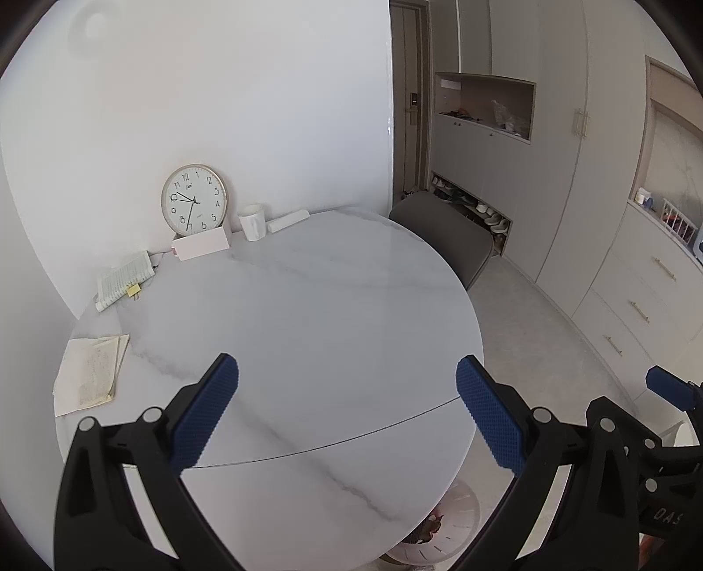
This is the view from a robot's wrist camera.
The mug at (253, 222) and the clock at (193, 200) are 23.5 centimeters apart.
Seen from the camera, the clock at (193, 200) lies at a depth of 75.9 centimeters.
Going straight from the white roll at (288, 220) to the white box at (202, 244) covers 30.3 centimeters.
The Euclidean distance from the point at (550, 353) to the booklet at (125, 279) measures 200.5 centimeters.
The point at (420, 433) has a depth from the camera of 35.6 centimeters.
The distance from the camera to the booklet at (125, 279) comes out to 68.2 centimeters.
